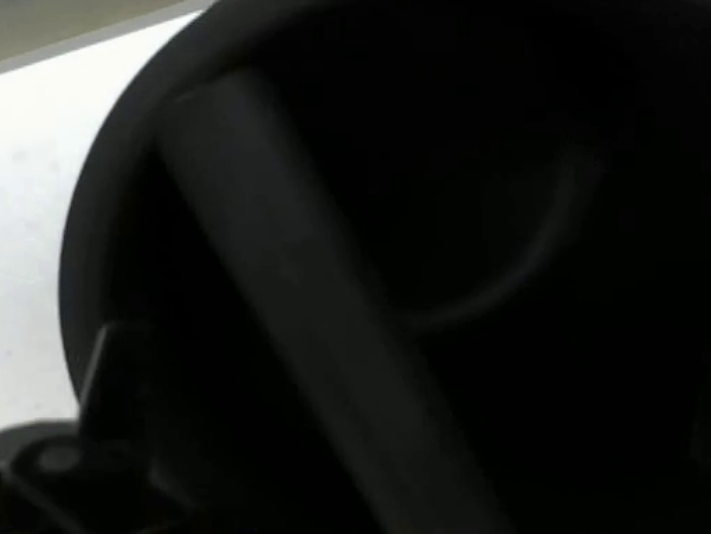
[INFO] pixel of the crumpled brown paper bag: No crumpled brown paper bag in view
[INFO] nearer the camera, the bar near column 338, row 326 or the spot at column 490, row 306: The bar near column 338, row 326
